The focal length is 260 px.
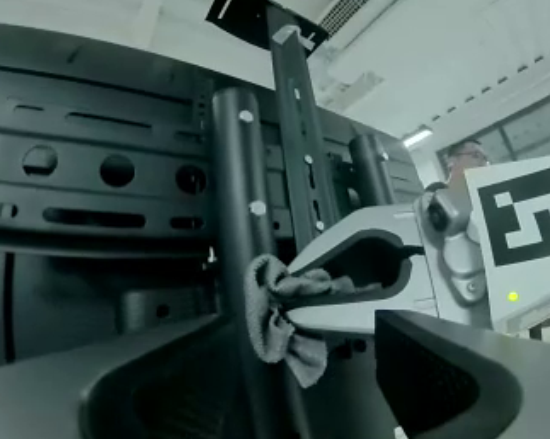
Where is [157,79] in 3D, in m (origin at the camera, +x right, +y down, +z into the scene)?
(-0.188, -0.212, 0.352)

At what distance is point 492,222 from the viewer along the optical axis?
0.355 ft

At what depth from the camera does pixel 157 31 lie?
1383mm

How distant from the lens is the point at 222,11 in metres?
0.423

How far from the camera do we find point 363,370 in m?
0.345

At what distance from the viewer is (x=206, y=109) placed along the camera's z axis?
0.340 meters

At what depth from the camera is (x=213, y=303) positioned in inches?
10.65

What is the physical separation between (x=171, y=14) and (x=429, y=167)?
3581 mm

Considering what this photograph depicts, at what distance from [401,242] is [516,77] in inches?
146.73

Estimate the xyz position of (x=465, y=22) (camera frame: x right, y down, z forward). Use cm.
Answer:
(121.9, -126.7, 111.0)

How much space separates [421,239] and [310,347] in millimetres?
105

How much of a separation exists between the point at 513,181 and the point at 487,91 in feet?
12.112

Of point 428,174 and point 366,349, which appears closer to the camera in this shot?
point 366,349

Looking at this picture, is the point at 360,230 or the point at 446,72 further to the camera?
the point at 446,72

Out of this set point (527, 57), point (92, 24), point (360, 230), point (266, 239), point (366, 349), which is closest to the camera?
point (360, 230)

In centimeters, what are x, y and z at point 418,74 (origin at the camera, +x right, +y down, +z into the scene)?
(139.2, -142.7, 205.1)

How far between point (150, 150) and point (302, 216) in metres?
0.175

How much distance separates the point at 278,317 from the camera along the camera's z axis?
0.164 meters

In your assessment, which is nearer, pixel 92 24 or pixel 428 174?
pixel 92 24

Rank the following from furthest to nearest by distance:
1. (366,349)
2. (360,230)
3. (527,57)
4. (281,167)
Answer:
(527,57)
(366,349)
(281,167)
(360,230)

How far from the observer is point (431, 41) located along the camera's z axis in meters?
1.299

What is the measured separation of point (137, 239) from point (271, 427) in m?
0.175

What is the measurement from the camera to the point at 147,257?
0.223 metres
